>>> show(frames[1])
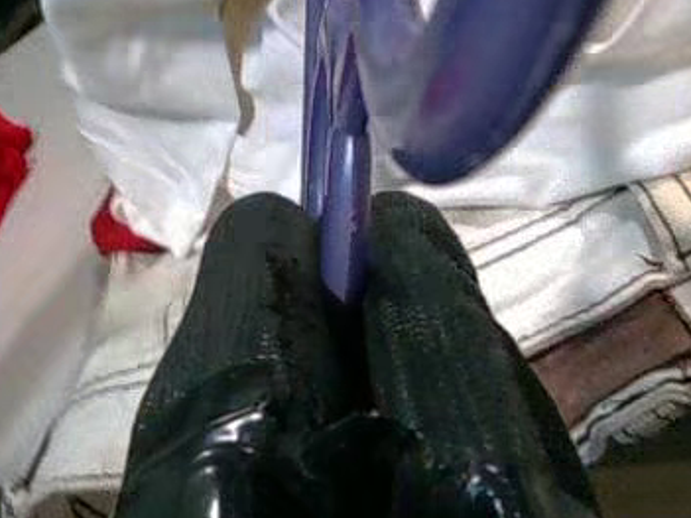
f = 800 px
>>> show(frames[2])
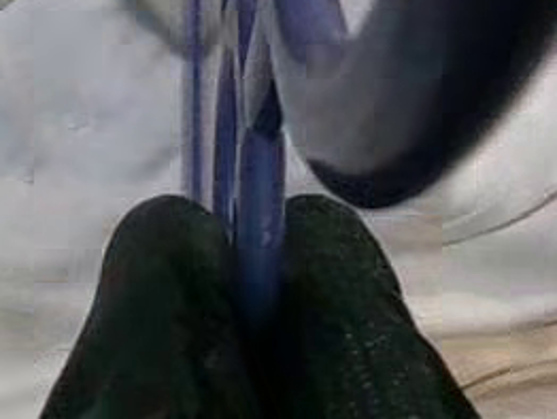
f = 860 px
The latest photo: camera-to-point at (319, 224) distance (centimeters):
8.5
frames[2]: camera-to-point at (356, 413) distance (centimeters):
6.4
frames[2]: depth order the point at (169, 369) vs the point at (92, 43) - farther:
point at (92, 43)
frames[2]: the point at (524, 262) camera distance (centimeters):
19.3
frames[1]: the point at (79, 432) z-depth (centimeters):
22.0
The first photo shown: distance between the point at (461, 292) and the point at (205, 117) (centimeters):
21.0
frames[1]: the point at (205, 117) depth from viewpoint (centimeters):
27.0
